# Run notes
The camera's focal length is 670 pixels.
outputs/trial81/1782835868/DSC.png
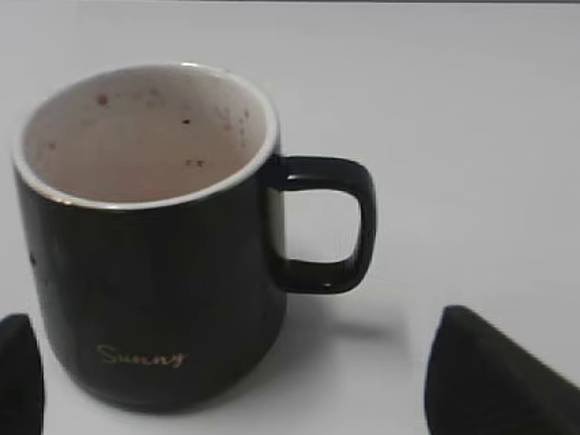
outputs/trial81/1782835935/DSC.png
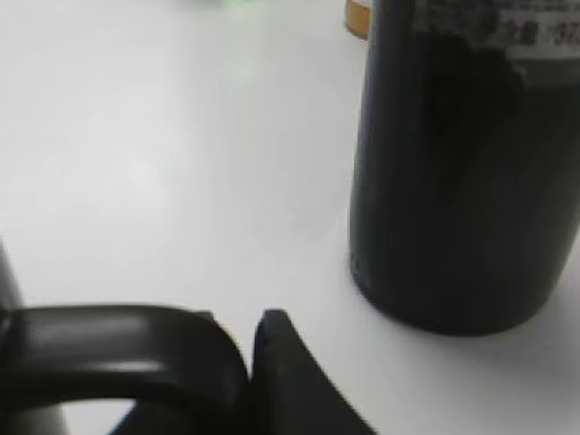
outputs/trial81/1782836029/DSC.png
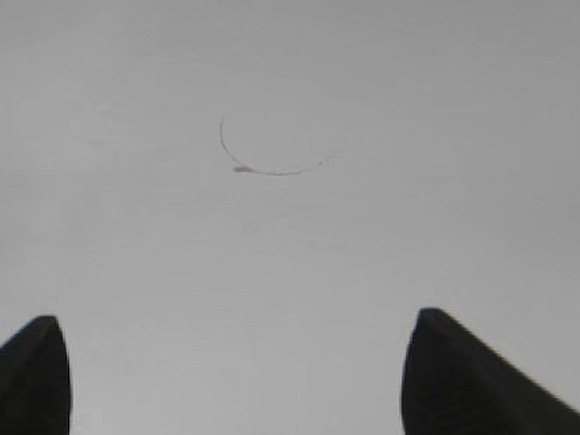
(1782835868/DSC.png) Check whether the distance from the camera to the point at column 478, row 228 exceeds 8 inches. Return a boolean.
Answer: true
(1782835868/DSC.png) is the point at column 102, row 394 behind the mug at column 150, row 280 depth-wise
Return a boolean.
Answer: true
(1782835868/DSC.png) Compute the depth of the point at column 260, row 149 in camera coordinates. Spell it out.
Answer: eight inches
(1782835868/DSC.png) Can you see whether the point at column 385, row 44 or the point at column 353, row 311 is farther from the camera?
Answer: the point at column 385, row 44
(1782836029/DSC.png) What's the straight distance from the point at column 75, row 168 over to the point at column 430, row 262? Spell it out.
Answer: nine inches
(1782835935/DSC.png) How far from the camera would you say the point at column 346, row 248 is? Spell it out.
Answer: eight inches
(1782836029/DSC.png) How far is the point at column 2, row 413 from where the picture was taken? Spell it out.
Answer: three inches
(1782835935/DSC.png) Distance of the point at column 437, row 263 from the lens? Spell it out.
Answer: six inches
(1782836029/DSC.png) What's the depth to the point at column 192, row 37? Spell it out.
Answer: twenty inches
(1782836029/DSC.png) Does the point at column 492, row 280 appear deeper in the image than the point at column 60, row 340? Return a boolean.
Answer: true
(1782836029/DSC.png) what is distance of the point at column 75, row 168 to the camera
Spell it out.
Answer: seventeen inches
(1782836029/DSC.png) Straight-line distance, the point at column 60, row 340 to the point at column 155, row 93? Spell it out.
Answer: fifteen inches
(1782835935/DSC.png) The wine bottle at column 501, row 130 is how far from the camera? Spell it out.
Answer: five inches
